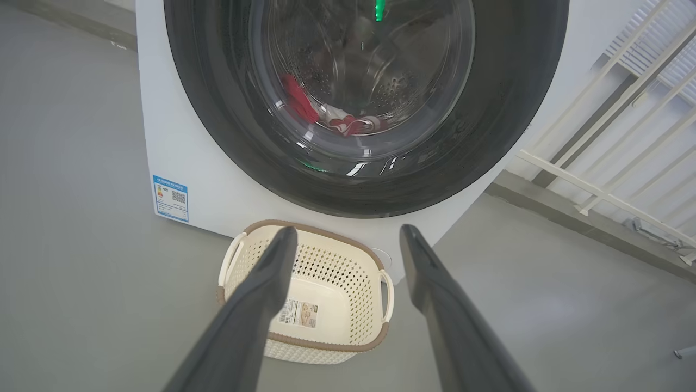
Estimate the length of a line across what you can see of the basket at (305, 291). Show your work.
Actual size ≈ 22.4 cm
Edge pixels: (289, 360), (321, 230)
Size in pixels = √((321 - 289)² + (360 - 230)²) = 134 px
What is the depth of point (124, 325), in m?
0.411
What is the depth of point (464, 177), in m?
0.379
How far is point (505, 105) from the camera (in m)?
0.325
